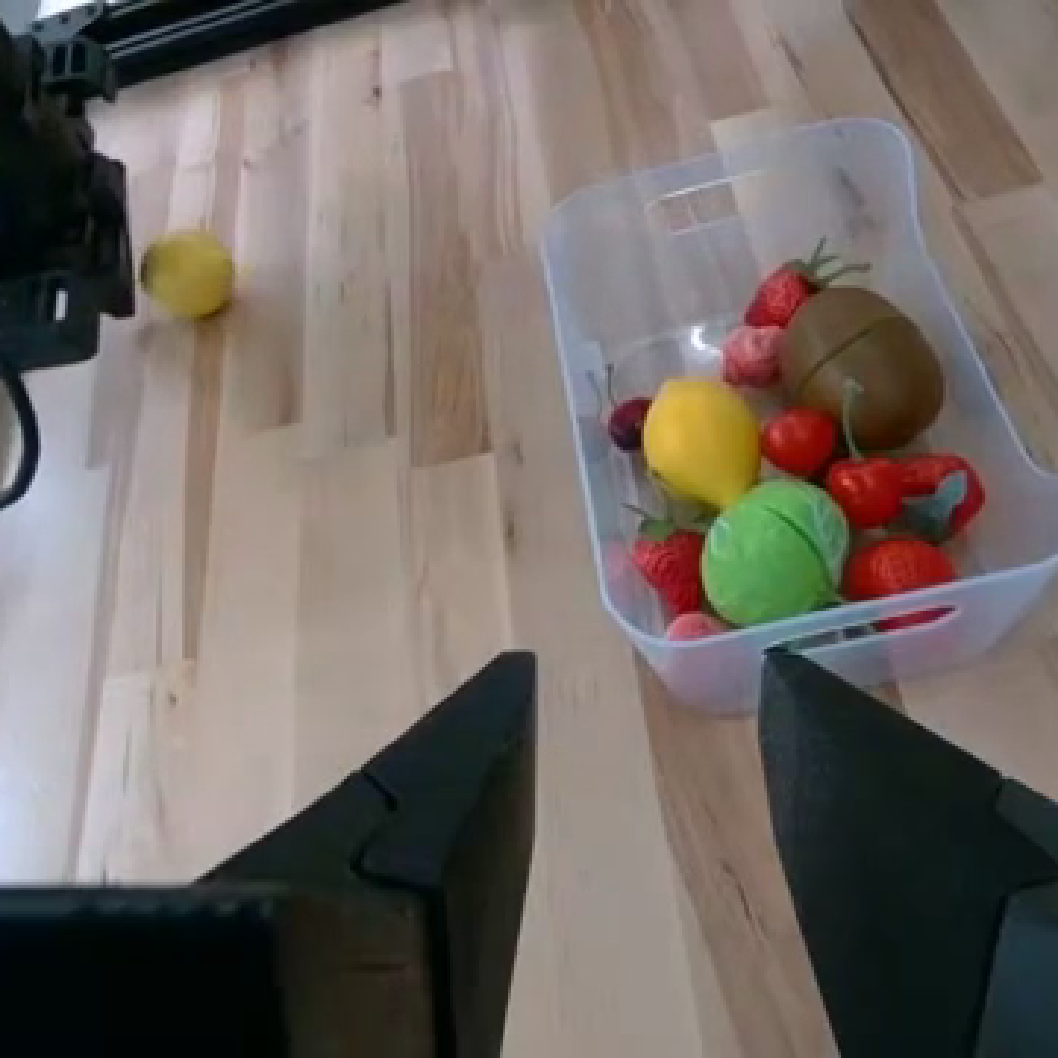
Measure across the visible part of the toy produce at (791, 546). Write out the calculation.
Actual size ≈ 4.7 cm
Edges: (703, 568), (846, 533)
Apparent size = √((846 - 703)² + (568 - 533)²) = 147 px
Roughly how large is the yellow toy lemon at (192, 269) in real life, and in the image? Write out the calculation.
Actual size ≈ 4.1 cm
Edges: (161, 301), (219, 243)
Apparent size = √((219 - 161)² + (301 - 243)²) = 82 px
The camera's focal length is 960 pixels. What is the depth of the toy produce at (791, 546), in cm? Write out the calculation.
Distance = focal length × actual size / apparent size = 960 × 4.7 / 147 = 30.7 cm
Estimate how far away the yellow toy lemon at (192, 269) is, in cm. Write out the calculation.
Distance = focal length × actual size / apparent size = 960 × 4.1 / 82 = 48.0 cm
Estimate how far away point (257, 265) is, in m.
0.50
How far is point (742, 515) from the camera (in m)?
0.31
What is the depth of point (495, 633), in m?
0.36
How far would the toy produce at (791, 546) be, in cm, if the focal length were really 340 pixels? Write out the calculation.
Distance = focal length × actual size / apparent size = 340 × 4.7 / 147 = 10.9 cm
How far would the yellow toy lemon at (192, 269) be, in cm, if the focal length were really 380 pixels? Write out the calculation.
Distance = focal length × actual size / apparent size = 380 × 4.1 / 82 = 19.0 cm
